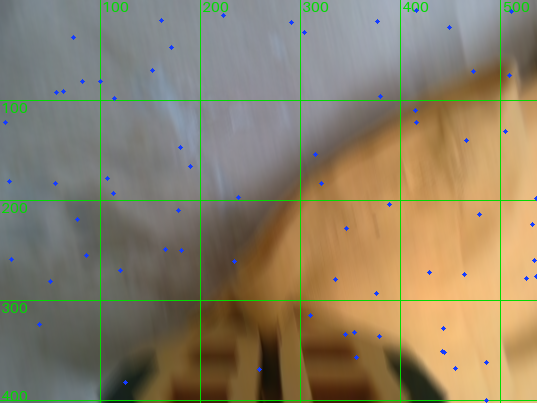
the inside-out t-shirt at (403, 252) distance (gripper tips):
0.052m.
